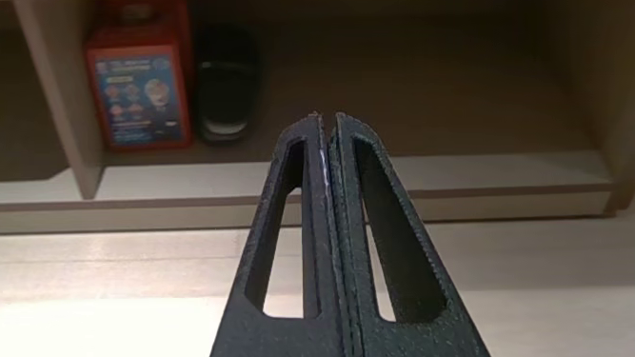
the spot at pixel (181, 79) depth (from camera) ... 35.5 in.
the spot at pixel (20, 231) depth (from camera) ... 37.1 in.
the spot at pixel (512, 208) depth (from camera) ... 38.2 in.
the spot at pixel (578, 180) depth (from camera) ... 37.5 in.
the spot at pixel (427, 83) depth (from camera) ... 43.7 in.
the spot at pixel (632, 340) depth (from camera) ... 33.5 in.
